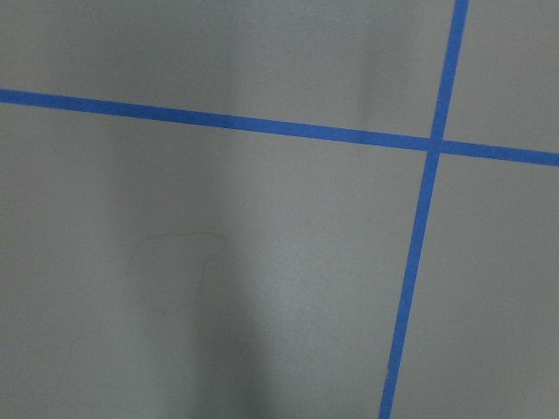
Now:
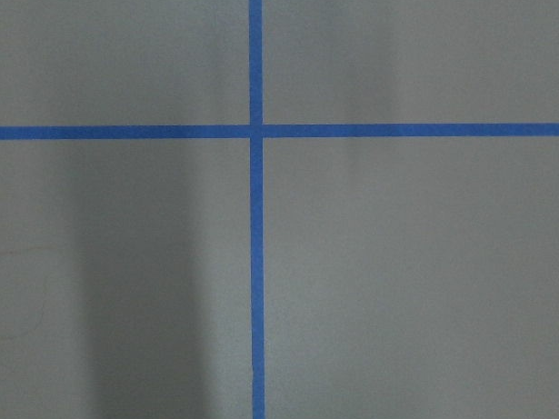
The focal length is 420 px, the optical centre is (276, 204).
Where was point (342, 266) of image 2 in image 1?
[490, 286]
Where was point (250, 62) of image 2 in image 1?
[443, 74]
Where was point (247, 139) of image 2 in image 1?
[424, 152]
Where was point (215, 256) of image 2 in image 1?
[371, 261]
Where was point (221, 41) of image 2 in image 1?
[417, 49]
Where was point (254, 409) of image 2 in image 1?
[381, 404]
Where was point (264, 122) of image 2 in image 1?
[445, 138]
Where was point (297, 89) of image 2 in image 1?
[484, 108]
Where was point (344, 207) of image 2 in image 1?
[504, 231]
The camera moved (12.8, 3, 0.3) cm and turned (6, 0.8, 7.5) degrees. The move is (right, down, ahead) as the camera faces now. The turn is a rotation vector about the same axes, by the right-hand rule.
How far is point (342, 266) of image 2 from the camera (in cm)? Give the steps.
In image 1: (490, 286)
Lens distortion: small
Without the rotation = (490, 286) rotated by (-6, -0.8, -7.5) degrees = (499, 303)
Disparity in x = 499 - 342 = 157 px
Pixels from centre = 499 - 276 = 223 px
Depth = (focal length * move right - pixels from centre * move ahead) / disparity = (420 * 12.8 - 223 * 0.3) / 157 = (5376 - 66.9) / 157 = 5309.1 / 157 = 33.8 cm
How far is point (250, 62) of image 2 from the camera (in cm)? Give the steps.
In image 1: (443, 74)
Lens distortion: small
Without the rotation = (443, 74) rotated by (-6, -0.8, -7.5) degrees = (417, 102)
Disparity in x = 417 - 250 = 167 px
Pixels from centre = 417 - 276 = 141 px
Depth = (focal length * move right - pixels from centre * move ahead) / disparity = (420 * 12.8 - 141 * 0.3) / 167 = (5376 - 42.3) / 167 = 5333.7 / 167 = 31.9 cm
